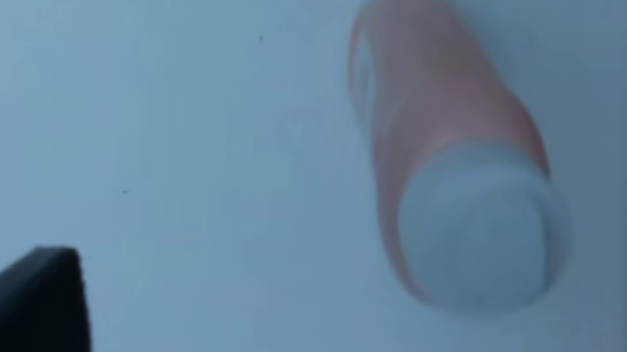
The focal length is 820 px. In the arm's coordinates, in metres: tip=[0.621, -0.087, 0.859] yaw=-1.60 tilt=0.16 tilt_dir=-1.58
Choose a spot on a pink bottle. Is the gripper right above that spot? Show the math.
Pink bottle: at (470, 205)
Going straight down, the gripper lands at: (316, 21)
Gap right in the picture ≈ 0.015 m
Gap up in the picture ≈ 0.001 m
Picture right, in the arm's axes = (cos(yaw), sin(yaw)) = (cos(-1.60), sin(-1.60)) = (-0.029, -1.000)
Picture up, in the arm's axes = (-sin(yaw), cos(yaw)) = (1.000, -0.029)
Move = gap right × picture right + gap up × picture up = 0.015 × (-0.029, -1.000) + 0.001 × (1.000, -0.029) = (0.001, -0.015) m
Goal = tip + move = (0.621, -0.087) + (0.001, -0.015) = (0.622, -0.102) m
Length of the move = √(0.001² + (-0.015)²) = 0.015 m
Lined up (within 0.02 m)? 0.015 < 0.02, so yes
